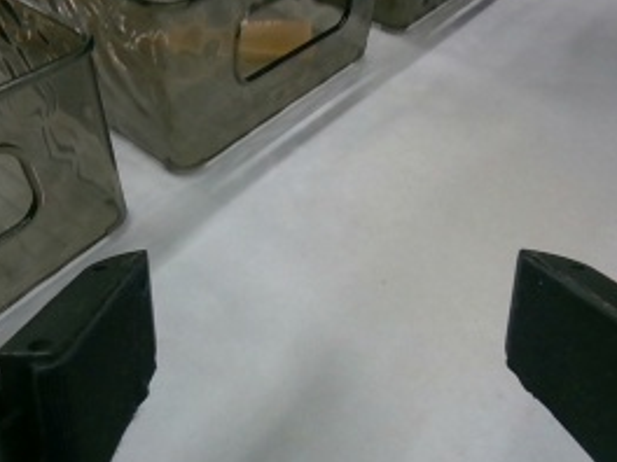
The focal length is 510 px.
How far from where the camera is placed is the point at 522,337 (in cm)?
9.5

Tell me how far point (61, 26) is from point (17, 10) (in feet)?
0.082

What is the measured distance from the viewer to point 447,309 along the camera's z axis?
0.191 metres

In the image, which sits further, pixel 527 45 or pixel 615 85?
pixel 527 45

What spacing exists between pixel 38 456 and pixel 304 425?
10.2 centimetres

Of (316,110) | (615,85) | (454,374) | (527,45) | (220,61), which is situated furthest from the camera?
(527,45)

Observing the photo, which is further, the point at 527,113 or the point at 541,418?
the point at 527,113

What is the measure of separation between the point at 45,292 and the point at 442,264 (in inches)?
5.91

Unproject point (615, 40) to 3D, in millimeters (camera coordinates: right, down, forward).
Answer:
(207, -128, 350)

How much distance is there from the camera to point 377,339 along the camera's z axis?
0.588ft

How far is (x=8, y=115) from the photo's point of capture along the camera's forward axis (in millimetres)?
134

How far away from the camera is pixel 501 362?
0.178m

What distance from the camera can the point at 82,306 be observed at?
7.5 centimetres

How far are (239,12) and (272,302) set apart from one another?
0.110 meters

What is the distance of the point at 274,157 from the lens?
0.238 metres

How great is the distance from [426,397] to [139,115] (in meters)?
0.159

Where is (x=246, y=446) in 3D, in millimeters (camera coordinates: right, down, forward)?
(-19, 65, 150)

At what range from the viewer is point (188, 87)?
0.195 metres

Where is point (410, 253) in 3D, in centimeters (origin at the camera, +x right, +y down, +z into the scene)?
(4.1, 0.9, 20.7)

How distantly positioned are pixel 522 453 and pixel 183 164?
168 millimetres

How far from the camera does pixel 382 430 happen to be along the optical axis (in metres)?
0.157

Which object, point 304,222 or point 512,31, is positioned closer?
point 304,222

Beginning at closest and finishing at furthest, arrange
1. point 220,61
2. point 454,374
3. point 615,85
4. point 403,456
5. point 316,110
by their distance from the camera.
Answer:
point 403,456 → point 454,374 → point 220,61 → point 316,110 → point 615,85
